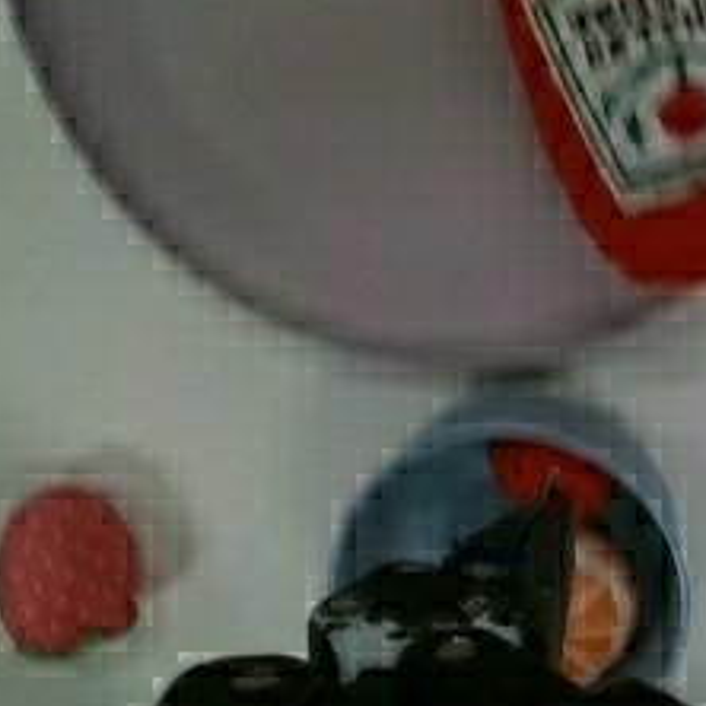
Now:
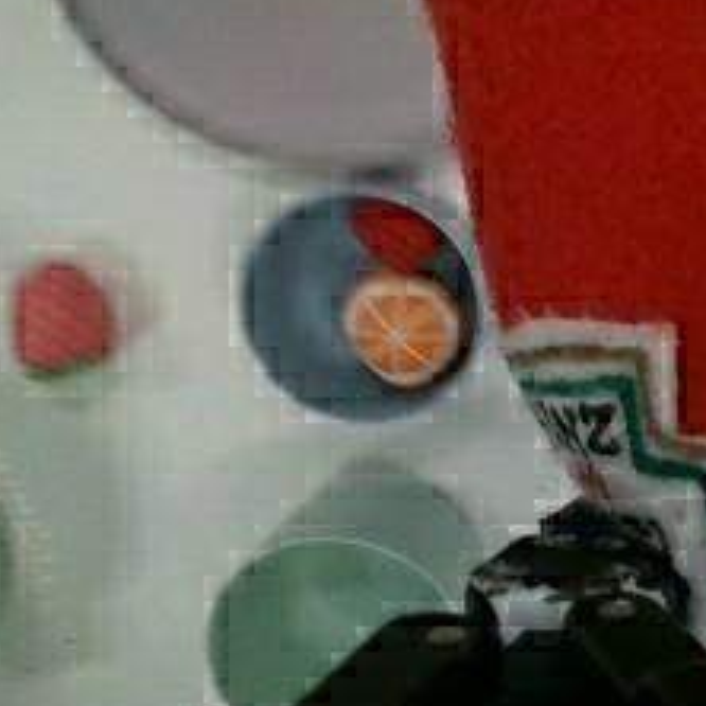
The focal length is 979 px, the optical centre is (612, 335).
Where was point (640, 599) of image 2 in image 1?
on the gripper
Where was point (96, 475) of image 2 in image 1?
out of view
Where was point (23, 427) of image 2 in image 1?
out of view
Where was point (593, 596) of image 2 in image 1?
on the gripper
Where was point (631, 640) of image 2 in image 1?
on the gripper
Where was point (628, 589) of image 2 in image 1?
on the gripper
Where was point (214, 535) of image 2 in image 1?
out of view
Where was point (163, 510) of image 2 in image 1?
out of view
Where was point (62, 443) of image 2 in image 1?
out of view
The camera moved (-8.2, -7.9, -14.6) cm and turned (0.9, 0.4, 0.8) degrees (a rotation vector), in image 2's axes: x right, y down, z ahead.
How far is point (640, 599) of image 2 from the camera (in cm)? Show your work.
Same point in image 1: it moves with the camera, so can't triangulate
Depth by eye ≈ 11.3 cm
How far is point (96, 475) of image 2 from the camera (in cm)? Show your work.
Same point in image 1: out of view, so can't triangulate
Depth by eye ≈ 44.0 cm
